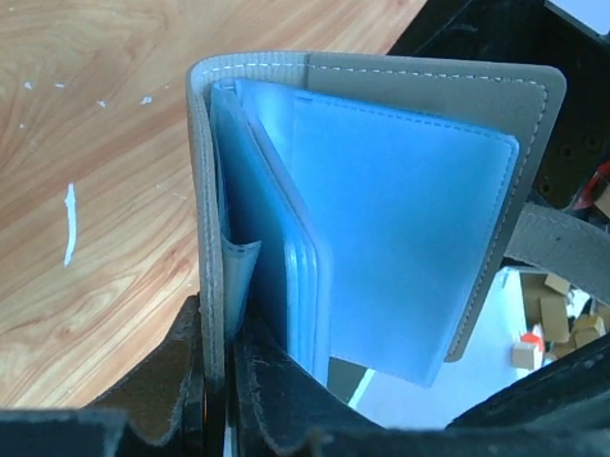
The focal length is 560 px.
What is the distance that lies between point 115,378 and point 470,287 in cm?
16.2

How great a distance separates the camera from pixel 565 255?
0.533 feet

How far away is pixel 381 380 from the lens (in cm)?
47.4

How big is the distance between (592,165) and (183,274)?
0.180 metres

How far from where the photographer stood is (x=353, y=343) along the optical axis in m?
0.156

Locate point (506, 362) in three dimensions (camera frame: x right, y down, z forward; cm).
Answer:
(28.5, 19.4, 83.5)

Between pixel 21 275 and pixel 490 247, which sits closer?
pixel 490 247

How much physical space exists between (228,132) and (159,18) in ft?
0.561

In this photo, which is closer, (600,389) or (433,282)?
(600,389)

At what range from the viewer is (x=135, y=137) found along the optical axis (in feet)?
0.810

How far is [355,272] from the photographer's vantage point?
147 millimetres

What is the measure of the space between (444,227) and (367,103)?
3.6 centimetres

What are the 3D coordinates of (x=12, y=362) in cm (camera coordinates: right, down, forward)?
(-11.1, 5.1, 19.5)

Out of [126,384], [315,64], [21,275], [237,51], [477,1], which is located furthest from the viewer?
[237,51]

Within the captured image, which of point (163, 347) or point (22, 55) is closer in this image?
point (163, 347)

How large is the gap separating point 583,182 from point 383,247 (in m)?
0.072

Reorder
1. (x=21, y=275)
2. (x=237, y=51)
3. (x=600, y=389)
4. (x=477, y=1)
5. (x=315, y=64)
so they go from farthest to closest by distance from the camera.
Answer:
(x=237, y=51)
(x=21, y=275)
(x=477, y=1)
(x=315, y=64)
(x=600, y=389)

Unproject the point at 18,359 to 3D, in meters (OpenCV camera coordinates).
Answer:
(-0.109, 0.050, 0.197)

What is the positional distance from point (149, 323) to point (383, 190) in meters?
0.158

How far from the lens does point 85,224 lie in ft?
0.733

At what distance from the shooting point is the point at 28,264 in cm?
20.1

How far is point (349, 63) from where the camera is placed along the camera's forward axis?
13.1 cm

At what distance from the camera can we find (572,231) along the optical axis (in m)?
0.160
